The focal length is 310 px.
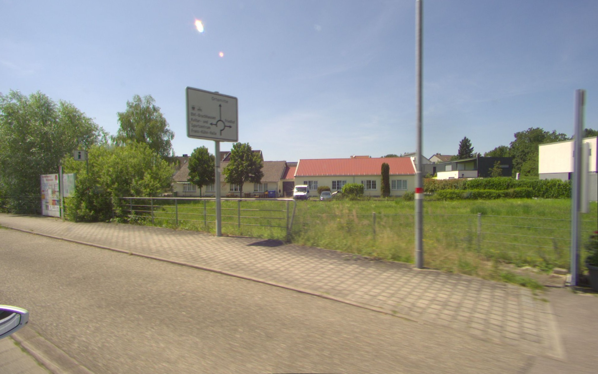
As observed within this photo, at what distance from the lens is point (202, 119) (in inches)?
309

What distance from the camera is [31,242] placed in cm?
870

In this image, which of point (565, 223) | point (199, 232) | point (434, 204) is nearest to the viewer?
point (199, 232)

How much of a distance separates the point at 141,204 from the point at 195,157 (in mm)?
33685

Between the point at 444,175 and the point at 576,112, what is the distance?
6445 cm

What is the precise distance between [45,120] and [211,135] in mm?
15881

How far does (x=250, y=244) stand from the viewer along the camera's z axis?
7.32 meters

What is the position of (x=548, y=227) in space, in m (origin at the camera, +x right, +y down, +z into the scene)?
(11.48, 1.55, 14.08)

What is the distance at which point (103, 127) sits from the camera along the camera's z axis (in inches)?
774

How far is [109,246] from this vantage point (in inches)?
299

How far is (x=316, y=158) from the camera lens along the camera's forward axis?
58.8m

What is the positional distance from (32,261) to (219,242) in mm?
3827

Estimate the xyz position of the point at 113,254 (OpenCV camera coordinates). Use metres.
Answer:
(-4.24, 1.35, 6.99)

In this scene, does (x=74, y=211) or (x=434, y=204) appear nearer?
(x=74, y=211)

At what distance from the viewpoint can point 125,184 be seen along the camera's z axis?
13.5 meters

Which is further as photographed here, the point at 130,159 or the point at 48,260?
the point at 130,159

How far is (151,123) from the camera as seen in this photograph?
132 feet

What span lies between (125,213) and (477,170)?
63298 mm

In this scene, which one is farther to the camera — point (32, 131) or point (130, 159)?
point (32, 131)

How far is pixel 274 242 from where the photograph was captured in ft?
24.3

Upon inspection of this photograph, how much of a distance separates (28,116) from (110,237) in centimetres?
1394

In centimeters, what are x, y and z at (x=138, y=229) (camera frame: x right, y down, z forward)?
(-531, 117, 1008)

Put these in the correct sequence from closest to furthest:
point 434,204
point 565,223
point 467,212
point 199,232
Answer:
point 199,232 → point 565,223 → point 467,212 → point 434,204
